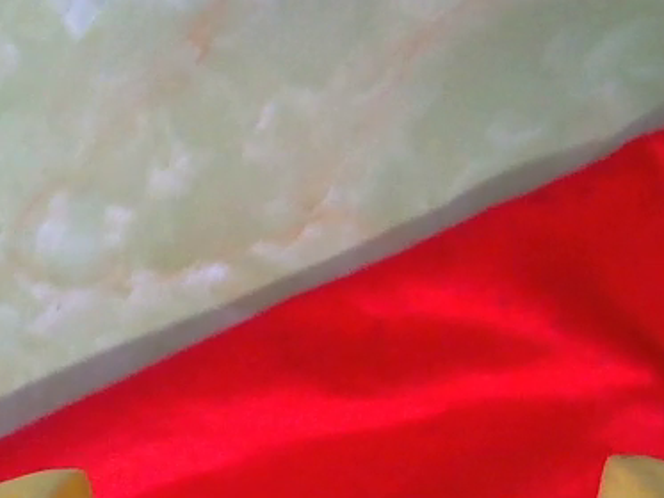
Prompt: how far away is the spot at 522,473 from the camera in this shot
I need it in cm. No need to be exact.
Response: Around 16 centimeters.

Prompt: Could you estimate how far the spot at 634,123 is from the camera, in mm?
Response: Around 147 millimeters.

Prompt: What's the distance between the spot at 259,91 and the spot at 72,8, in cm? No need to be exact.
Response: Around 7 centimeters.

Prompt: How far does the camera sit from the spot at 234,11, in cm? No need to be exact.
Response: Around 18 centimeters.

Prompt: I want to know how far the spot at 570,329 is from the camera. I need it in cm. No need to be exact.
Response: Around 15 centimeters.

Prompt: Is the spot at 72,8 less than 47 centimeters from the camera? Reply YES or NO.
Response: YES.

